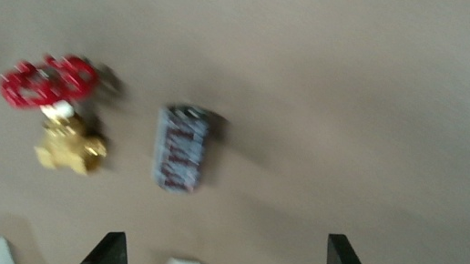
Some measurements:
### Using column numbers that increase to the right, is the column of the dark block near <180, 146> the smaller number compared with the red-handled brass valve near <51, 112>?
no

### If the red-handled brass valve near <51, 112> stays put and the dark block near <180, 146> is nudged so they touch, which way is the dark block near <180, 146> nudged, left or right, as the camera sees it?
left

